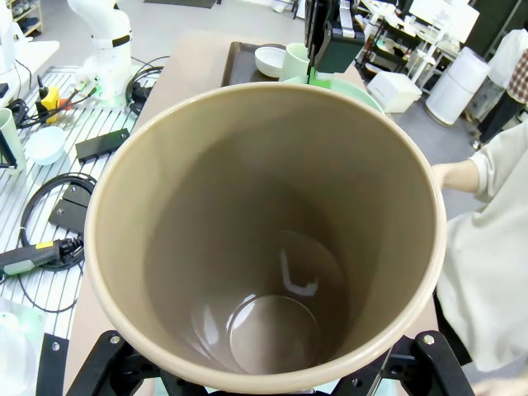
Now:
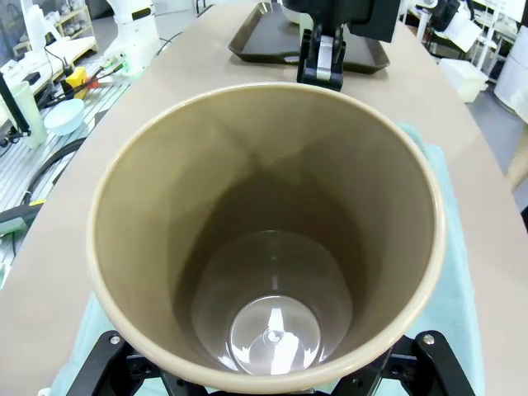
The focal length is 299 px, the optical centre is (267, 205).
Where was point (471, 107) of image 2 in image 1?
[401, 117]
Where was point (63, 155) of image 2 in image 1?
[50, 188]
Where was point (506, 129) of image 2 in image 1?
[433, 139]
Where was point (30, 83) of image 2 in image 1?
[0, 97]
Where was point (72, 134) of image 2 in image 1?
[53, 164]
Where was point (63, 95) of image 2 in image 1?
[36, 116]
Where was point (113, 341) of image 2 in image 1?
on the gripper
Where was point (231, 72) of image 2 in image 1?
hidden
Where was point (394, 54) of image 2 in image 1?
hidden
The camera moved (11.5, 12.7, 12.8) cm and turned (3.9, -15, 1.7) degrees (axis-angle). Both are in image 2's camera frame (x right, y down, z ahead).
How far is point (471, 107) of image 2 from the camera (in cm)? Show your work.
In image 1: (401, 117)
Lens distortion: too large to triangulate
Estimated depth ≈ 203.6 cm
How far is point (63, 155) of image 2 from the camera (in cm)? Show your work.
In image 1: (50, 188)
Lens distortion: too large to triangulate
Estimated depth ≈ 55.2 cm
